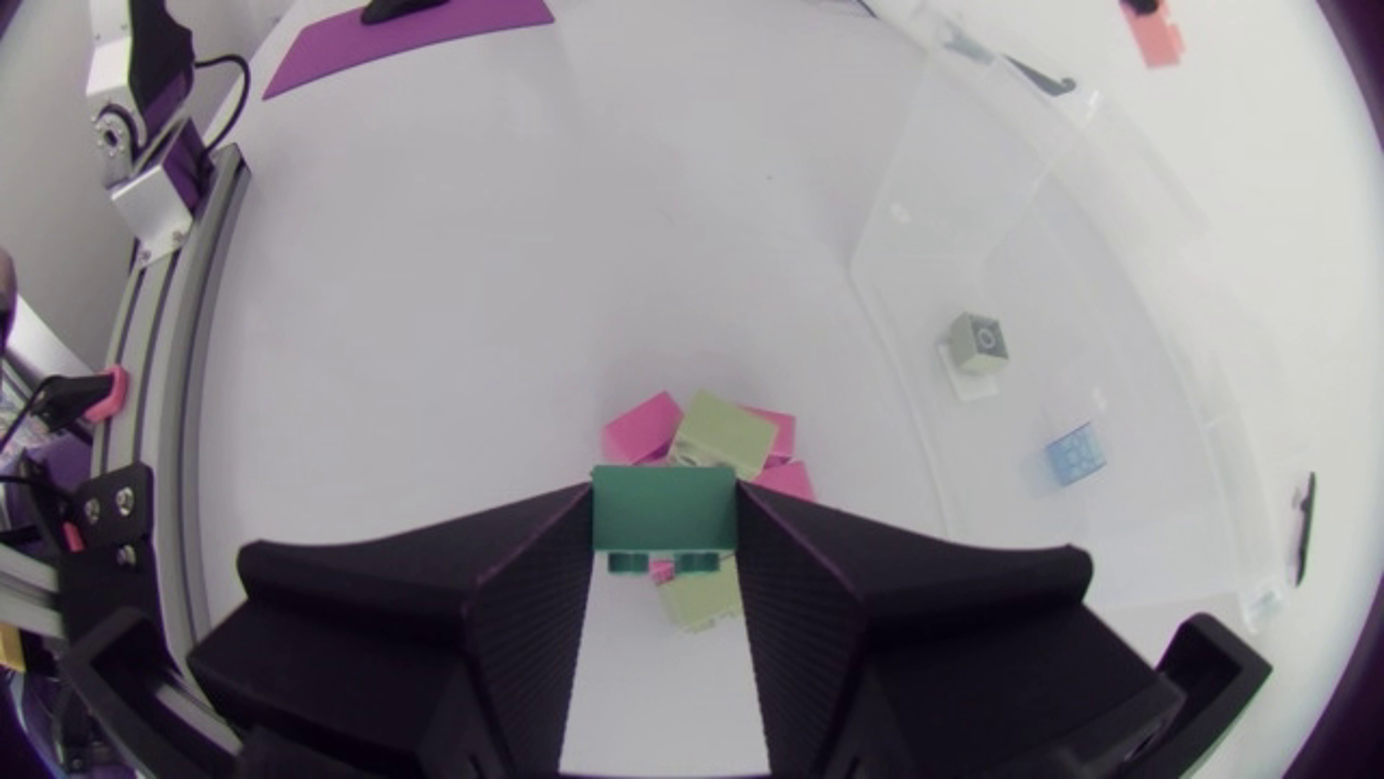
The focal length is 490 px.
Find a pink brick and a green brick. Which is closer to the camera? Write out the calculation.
Pink brick: at (636, 436), depth ≈ 19.5 cm
Green brick: at (660, 507), depth ≈ 9.9 cm
Depths: 9.9 < 19.5
Closer: green brick
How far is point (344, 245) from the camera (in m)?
0.258
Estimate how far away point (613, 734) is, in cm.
15.9
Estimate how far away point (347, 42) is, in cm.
40.0
